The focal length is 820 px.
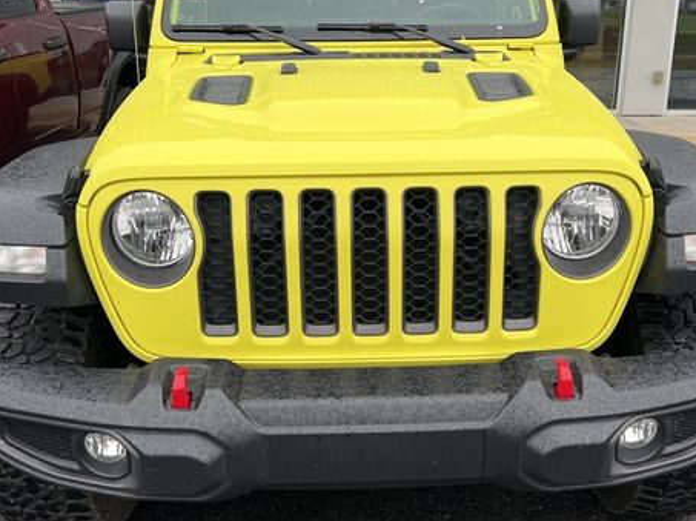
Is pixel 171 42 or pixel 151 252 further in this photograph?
pixel 171 42

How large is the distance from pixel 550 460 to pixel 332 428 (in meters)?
0.51

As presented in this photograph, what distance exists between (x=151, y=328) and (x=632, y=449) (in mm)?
1231

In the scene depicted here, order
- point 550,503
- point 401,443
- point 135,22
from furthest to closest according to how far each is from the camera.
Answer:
point 135,22, point 550,503, point 401,443

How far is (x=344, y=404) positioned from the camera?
1917mm

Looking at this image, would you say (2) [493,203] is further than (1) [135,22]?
No

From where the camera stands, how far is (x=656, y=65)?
32.8ft

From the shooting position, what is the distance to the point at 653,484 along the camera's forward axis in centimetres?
236

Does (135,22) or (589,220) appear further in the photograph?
(135,22)

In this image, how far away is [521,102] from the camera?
234 centimetres

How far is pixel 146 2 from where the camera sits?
3.86m

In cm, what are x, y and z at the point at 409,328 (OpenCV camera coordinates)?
(16, 17, 208)

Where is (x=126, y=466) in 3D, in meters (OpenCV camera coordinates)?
(-0.53, 0.49, 1.98)

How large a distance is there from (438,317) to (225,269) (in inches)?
21.4

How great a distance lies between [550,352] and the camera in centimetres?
205

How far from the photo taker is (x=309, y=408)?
1908 mm

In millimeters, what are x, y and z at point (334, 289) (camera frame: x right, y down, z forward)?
(-34, 72, 2043)

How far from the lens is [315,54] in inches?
118

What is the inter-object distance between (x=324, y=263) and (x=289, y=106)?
52 centimetres

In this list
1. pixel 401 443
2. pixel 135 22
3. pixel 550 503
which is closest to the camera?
pixel 401 443

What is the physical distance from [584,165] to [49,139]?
3.55 meters

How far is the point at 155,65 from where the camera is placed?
319 centimetres

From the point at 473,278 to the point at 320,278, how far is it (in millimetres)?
388
